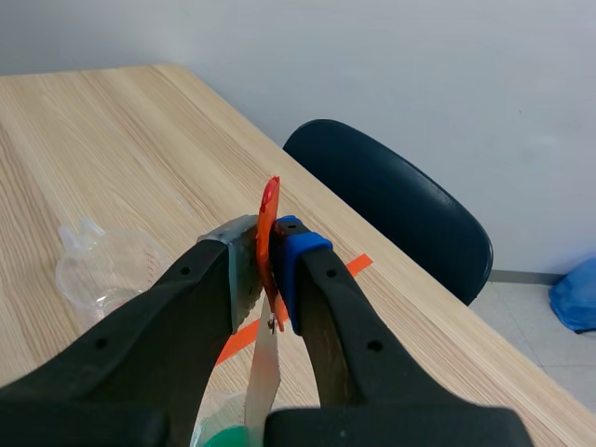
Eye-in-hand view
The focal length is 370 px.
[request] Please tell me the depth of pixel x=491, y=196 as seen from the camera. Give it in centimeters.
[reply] 127.0 cm
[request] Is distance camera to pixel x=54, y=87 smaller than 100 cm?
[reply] yep
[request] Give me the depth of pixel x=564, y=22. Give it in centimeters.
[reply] 86.5 cm
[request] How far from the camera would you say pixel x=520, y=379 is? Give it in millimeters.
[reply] 467 mm
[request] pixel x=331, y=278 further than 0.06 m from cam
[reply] yep
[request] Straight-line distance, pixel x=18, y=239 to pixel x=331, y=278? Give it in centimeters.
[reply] 48.2 cm
